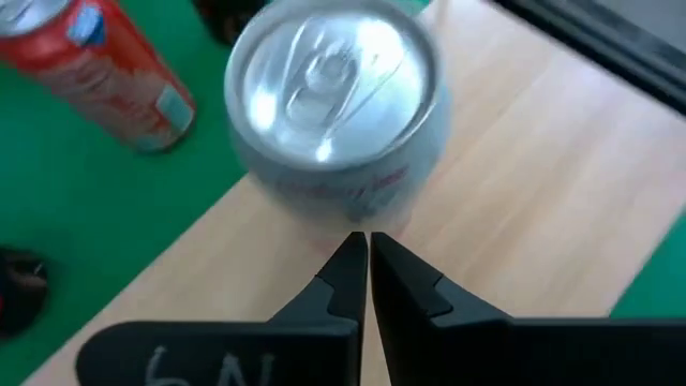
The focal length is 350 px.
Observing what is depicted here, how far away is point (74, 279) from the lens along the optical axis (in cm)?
24.5

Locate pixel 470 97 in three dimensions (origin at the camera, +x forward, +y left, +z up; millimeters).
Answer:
(220, -82, 61)

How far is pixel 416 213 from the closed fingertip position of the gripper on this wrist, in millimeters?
97

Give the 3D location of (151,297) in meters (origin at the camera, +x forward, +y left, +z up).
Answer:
(0.194, 0.106, -0.059)

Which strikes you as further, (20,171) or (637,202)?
(20,171)

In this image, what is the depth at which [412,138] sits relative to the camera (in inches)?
3.44

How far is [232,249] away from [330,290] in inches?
5.73

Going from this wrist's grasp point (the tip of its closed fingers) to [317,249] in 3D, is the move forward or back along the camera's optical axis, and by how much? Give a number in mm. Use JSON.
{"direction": "forward", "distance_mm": 88}

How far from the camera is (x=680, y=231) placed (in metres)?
0.228

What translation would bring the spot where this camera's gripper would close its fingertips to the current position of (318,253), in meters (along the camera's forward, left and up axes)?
(0.087, 0.023, -0.016)

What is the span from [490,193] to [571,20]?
0.580 ft

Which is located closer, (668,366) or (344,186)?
(668,366)

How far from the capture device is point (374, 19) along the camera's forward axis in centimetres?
9.5

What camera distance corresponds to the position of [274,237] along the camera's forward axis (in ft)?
0.660

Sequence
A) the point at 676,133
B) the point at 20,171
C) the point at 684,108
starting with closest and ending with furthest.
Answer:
the point at 676,133
the point at 684,108
the point at 20,171

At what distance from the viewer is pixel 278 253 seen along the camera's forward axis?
19.8 cm

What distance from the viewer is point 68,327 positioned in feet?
0.772

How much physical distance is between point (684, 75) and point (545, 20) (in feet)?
0.331

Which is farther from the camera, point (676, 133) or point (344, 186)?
point (676, 133)

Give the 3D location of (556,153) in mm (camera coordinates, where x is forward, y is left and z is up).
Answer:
(204, -128, 23)

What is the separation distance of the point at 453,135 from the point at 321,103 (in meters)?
0.144

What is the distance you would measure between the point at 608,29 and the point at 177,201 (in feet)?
1.156

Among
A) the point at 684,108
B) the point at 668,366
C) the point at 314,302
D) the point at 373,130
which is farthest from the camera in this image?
the point at 684,108

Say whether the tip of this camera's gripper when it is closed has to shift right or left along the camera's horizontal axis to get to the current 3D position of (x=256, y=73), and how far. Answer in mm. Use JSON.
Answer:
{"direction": "left", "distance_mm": 33}

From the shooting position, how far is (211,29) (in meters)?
0.283

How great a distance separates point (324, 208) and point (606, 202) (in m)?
0.180

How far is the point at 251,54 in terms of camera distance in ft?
0.307
